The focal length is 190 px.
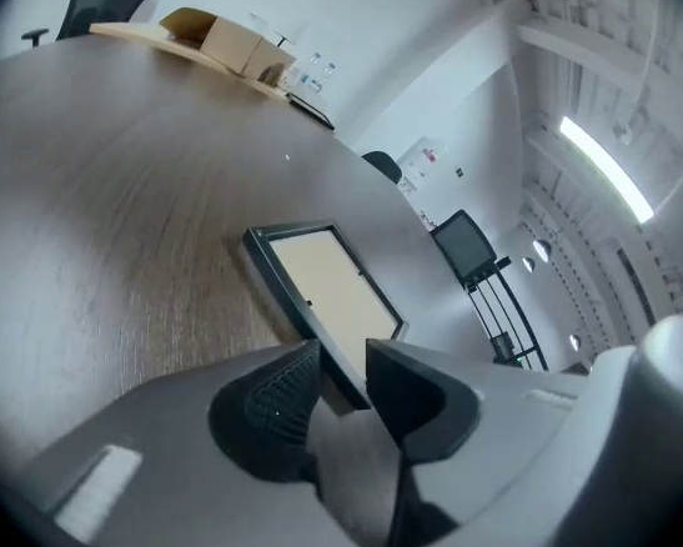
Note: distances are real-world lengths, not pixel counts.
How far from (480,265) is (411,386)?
4.413ft

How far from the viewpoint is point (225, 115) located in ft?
0.578

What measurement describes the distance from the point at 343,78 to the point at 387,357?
1.563 m

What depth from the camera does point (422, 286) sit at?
279mm

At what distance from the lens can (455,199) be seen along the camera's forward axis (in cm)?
261.3

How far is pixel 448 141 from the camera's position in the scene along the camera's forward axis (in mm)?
1627

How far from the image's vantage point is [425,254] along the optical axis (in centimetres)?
40.0

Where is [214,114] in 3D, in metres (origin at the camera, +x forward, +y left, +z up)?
(0.160, 0.162, 0.192)

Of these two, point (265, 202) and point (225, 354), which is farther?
point (265, 202)

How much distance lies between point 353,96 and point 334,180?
1.361 metres

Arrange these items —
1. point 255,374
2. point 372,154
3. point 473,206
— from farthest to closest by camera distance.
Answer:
1. point 473,206
2. point 372,154
3. point 255,374

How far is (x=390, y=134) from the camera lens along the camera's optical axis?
4.113 ft

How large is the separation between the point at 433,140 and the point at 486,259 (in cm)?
131.7

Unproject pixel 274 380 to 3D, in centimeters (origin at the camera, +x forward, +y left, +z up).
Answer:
(6.9, 2.7, -4.3)

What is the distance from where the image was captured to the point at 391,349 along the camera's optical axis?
0.085 m

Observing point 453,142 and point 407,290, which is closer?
point 407,290

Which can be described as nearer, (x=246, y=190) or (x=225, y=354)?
(x=225, y=354)

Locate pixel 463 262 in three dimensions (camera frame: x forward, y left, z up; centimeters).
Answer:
(111.6, -81.4, 5.7)

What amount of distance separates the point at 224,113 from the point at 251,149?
0.094 meters

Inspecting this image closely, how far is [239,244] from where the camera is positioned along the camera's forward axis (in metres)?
0.109

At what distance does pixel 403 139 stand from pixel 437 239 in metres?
0.945

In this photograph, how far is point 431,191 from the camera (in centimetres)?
235.0

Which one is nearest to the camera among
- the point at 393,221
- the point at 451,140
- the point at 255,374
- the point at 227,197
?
the point at 255,374
